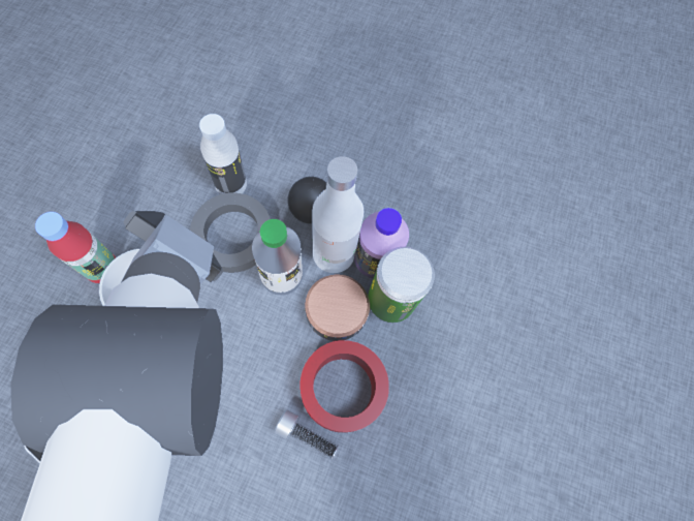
Q1. Along the viewing direction, how far away is the ball at 305,197, in mm? Roughly is fine.
A1. Around 665 mm.

Q2. I need to know which is nearer the camera, pixel 229,151 or pixel 471,183.
A2. Pixel 229,151.

Q3. From the viewpoint of this shot, is the bottle at 379,239 under 300 mm away?
A3. No.

Q4. Who is nearer to the camera, pixel 399,320 or pixel 183,230?
A4. Pixel 183,230.

Q5. How far does pixel 604,324 lie from the point of view of this shot, in mm? Roughly is fine.
A5. Around 698 mm.

Q6. Depth to pixel 279,113, please. Use mm. Roughly is fine.
A6. Around 785 mm.

Q7. Give me the depth of pixel 479,455. Use mm. Roughly is fine.
A7. Around 627 mm.

